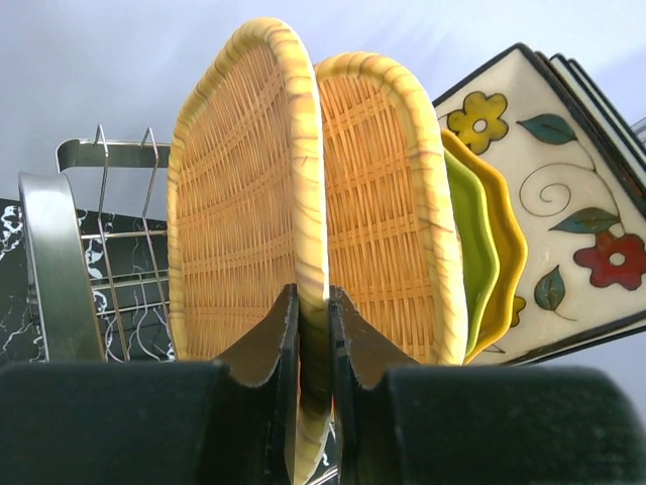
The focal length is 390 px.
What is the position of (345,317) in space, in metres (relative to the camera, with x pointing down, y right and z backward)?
(0.020, 0.006, -0.109)

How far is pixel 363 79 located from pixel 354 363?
16.4cm

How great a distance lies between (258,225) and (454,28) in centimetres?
37.7

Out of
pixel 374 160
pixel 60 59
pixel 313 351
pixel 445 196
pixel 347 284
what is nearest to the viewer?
pixel 313 351

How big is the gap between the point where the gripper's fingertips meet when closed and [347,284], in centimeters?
7.8

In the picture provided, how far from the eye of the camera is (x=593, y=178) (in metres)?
0.262

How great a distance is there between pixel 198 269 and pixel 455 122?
23.4 centimetres

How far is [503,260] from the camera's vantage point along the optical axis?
0.246 meters

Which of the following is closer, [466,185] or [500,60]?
[466,185]

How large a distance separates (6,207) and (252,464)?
2.195 ft

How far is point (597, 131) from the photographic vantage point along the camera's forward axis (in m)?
0.261

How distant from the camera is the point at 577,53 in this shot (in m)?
0.501

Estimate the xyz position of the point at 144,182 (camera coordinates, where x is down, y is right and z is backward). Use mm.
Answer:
(-93, -263, -573)

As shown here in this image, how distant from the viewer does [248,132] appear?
20.4 centimetres

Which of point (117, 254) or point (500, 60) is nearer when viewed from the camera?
point (500, 60)

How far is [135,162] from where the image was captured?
0.289m

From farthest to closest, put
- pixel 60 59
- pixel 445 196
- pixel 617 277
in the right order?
pixel 60 59 > pixel 617 277 > pixel 445 196

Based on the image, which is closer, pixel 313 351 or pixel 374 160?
pixel 313 351

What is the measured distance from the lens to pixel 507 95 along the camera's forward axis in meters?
0.301

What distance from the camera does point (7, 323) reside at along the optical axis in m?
0.491

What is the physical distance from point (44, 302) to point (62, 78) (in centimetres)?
35.1

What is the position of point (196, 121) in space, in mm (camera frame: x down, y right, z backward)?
(-79, -82, -250)

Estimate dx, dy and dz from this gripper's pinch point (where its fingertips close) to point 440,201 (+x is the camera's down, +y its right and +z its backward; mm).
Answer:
(-39, 54, -26)

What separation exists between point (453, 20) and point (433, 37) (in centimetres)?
2.6

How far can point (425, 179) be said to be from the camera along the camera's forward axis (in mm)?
177

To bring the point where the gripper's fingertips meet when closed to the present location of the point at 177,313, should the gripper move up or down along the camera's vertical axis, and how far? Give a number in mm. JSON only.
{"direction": "down", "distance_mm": 30}

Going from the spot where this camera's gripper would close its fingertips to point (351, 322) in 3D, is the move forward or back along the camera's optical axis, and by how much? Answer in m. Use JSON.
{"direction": "back", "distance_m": 0.045}
